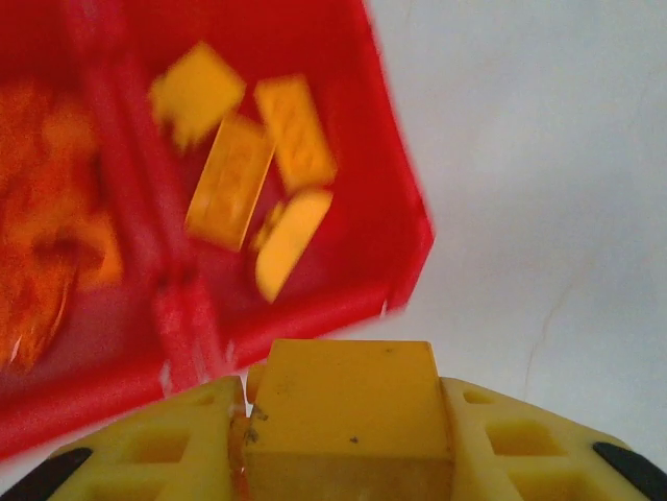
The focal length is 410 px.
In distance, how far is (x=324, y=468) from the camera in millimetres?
75

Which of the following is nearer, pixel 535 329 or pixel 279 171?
pixel 279 171

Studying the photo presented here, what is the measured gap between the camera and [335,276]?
0.856ft

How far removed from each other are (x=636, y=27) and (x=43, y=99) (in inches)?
19.89

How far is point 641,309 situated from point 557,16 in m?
0.28

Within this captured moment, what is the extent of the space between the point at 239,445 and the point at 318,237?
0.18m

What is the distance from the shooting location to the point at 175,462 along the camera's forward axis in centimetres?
6.3

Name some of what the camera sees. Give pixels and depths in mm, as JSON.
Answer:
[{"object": "red tray", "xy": [401, 245], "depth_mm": 215}, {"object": "yellow brick", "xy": [349, 391], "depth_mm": 84}, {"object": "white table", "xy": [542, 209], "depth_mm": 337}]

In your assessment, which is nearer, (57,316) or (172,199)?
(172,199)

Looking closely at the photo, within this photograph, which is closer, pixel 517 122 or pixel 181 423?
pixel 181 423

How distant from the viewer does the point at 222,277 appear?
0.770 feet

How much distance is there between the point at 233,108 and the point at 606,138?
34.1cm

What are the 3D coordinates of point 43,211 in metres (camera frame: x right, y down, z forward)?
(-0.113, -0.015, 0.158)

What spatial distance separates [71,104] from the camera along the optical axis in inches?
7.10

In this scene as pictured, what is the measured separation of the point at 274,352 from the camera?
93 mm

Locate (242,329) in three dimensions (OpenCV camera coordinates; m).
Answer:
(-0.045, 0.039, 0.200)

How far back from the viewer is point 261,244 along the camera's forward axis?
21.7 cm

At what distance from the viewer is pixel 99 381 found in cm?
17.5
